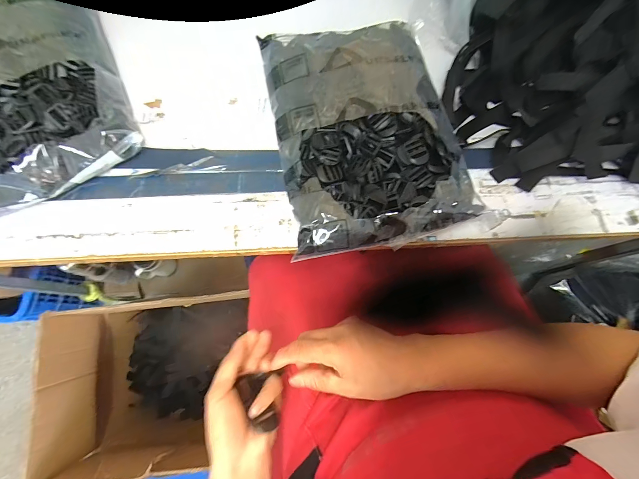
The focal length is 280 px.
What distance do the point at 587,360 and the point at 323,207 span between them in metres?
0.327

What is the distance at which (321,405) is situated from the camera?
0.335 metres

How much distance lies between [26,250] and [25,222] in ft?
0.135

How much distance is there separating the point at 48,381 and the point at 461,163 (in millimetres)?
888

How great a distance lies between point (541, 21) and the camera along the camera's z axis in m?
0.394

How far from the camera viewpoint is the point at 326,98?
0.416 meters

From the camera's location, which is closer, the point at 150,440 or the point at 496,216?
the point at 496,216

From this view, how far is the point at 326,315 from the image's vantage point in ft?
1.443

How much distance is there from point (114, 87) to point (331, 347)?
513mm

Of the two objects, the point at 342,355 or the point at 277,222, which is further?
the point at 277,222

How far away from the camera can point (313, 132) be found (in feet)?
1.350

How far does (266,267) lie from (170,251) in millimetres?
145

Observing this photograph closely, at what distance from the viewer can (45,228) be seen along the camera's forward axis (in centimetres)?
40.5

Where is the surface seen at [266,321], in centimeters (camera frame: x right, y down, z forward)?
(-8.3, 12.6, 42.7)

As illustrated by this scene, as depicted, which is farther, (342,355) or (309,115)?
(309,115)

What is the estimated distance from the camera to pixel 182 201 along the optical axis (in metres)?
0.421

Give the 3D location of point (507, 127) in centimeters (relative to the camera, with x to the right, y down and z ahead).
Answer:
(30.8, -18.4, 45.2)

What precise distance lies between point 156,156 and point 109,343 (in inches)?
24.70

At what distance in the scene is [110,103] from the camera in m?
0.424

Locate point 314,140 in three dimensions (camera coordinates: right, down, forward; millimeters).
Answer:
(-8, -143, 400)

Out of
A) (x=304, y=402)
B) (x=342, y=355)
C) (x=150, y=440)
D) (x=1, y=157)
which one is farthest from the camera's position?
(x=150, y=440)

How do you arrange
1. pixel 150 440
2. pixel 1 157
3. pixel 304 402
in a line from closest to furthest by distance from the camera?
pixel 304 402 → pixel 1 157 → pixel 150 440

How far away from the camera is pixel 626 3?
362 mm
